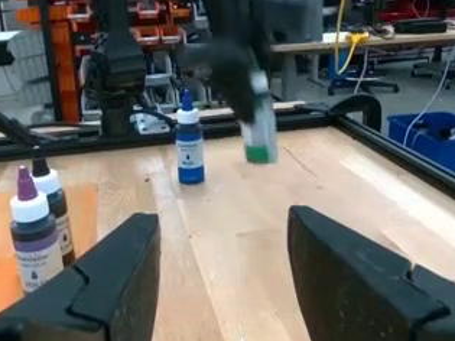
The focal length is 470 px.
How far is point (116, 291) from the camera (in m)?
0.07
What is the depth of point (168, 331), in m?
0.34
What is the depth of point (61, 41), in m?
2.40
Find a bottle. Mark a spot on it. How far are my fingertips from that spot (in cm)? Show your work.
Where the fingertips would meet: pixel (226, 223), depth: about 10.9 cm
Bottle: pixel (38, 255), depth: about 36.5 cm
Ahead = object depth - fingertip depth = 36.5 - 10.9 = 25.6 cm
Right of the fingertips: about -12.3 cm
Down from the fingertips: about 6.8 cm
Straight-line distance = sqrt(ahead^2 + right^2 + down^2) = sqrt(25.6^2 + (-12.3)^2 + 6.8^2) = 29.2 cm
